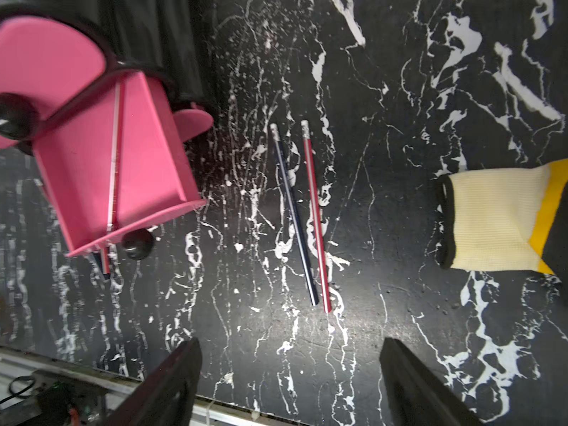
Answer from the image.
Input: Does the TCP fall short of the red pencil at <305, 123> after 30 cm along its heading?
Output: no
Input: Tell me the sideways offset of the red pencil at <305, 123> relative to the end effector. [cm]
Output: right by 1.2
